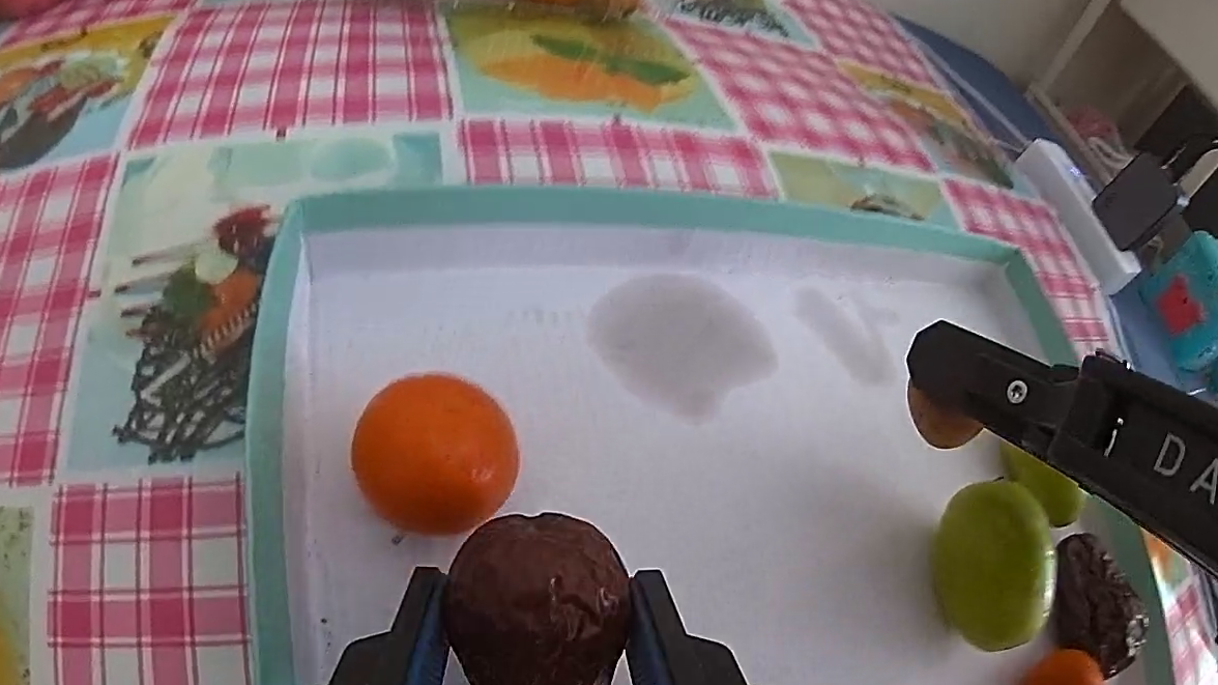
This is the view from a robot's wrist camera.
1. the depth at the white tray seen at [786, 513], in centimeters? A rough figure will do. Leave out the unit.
17
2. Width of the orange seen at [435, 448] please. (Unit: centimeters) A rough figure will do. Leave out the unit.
4
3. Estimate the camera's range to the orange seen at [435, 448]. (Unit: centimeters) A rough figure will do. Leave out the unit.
13
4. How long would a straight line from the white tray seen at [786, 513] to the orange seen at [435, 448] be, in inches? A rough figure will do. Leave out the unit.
4
